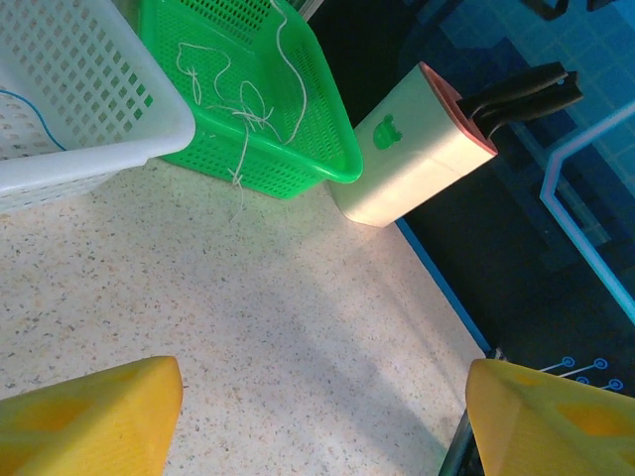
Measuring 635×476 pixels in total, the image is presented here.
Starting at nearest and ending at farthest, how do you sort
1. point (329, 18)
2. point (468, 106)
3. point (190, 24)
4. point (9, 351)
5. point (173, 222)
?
1. point (9, 351)
2. point (173, 222)
3. point (468, 106)
4. point (190, 24)
5. point (329, 18)

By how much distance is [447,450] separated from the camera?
44.2 cm

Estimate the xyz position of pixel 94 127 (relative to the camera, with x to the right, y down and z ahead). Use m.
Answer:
(-0.176, -0.087, 0.303)

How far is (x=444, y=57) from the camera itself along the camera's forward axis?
63.1 centimetres

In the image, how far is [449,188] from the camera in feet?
2.201

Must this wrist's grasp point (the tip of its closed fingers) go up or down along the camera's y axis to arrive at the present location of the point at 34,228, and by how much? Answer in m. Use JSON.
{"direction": "up", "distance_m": 0.041}

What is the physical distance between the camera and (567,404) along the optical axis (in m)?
0.069

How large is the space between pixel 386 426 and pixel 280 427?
13.6cm

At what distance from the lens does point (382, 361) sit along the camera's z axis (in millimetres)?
449

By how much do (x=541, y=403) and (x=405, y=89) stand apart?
49.2 cm

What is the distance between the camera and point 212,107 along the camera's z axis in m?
0.482

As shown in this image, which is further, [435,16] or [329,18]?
[329,18]

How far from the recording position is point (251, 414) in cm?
30.7

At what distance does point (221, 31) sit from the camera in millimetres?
591

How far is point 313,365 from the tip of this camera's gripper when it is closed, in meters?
0.298

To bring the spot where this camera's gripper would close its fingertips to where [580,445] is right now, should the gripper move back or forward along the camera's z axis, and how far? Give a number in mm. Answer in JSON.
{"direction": "back", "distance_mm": 37}

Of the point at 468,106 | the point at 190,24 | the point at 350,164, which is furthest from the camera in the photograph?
the point at 190,24

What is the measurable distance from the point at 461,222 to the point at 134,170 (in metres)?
0.527

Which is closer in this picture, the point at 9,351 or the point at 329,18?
the point at 9,351

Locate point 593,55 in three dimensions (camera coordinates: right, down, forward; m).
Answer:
(0.380, -0.251, 0.526)

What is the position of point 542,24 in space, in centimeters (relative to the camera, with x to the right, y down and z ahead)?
(32.4, -30.7, 55.0)

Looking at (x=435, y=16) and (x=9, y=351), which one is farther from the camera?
(x=435, y=16)

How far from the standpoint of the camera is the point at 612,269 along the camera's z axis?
562mm

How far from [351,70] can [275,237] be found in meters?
0.443

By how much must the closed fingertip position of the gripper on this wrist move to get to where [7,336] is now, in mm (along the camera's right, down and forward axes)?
(-187, 25, 136)

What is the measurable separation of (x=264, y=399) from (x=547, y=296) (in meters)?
0.511

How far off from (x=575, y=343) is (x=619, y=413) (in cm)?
66.4
